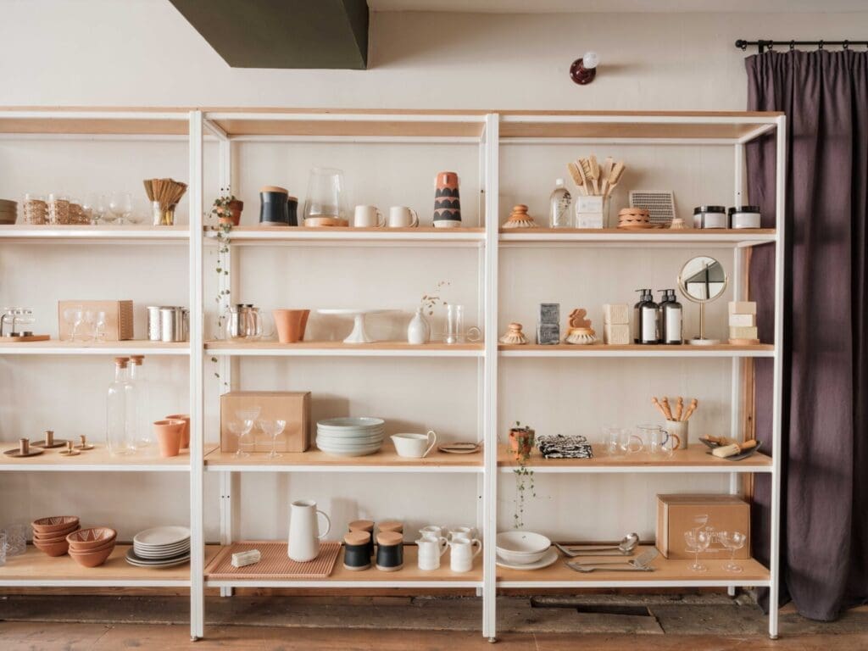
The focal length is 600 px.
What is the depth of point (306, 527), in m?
2.475
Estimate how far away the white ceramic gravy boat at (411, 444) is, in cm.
241.6
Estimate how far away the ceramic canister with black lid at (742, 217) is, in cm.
241.4
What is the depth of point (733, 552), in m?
2.447
